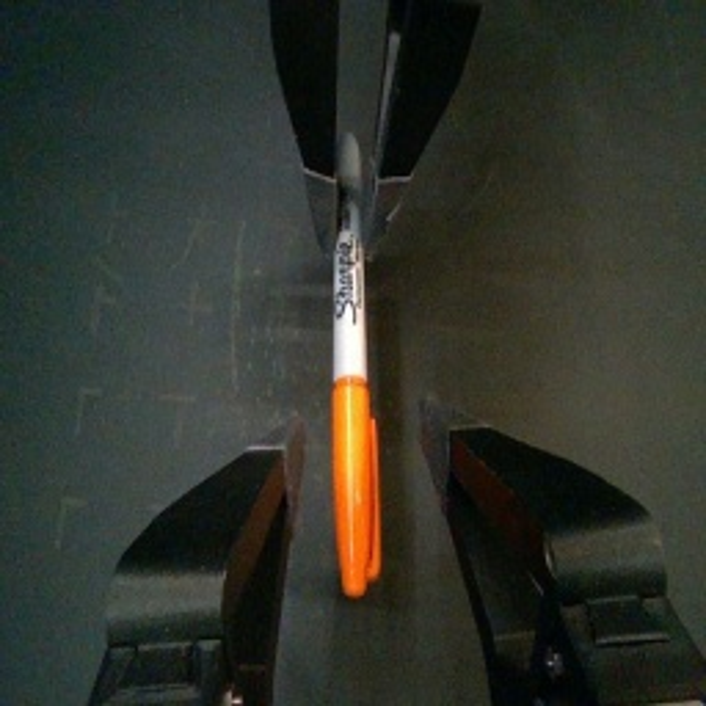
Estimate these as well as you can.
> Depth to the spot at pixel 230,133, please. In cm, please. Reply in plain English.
Somewhere near 24.2 cm.
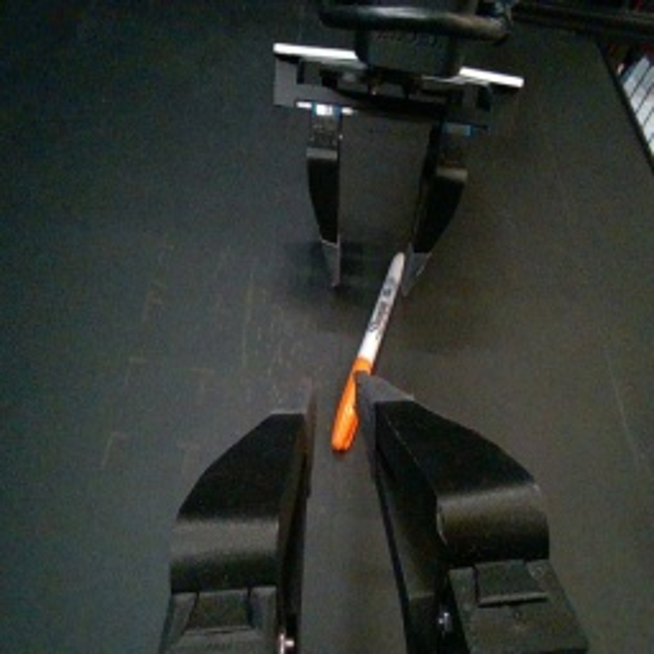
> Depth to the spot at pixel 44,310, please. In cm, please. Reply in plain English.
Somewhere near 26.8 cm.
